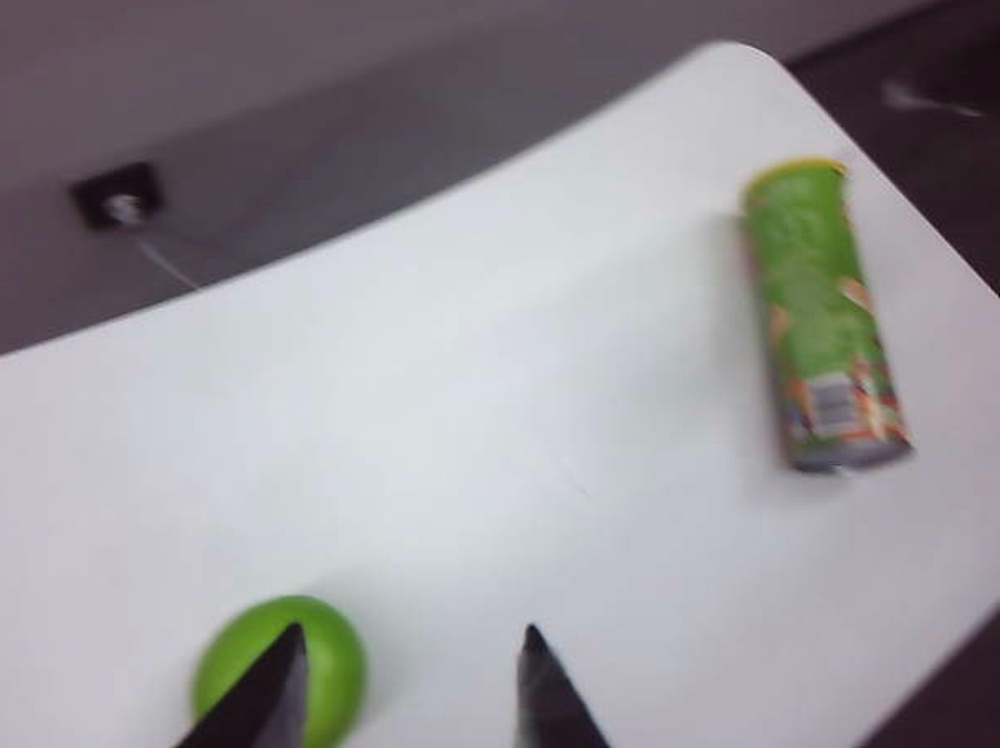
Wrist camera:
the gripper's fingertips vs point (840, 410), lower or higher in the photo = Lower.
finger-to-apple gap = 0.278 meters.
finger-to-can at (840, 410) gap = 0.423 meters.
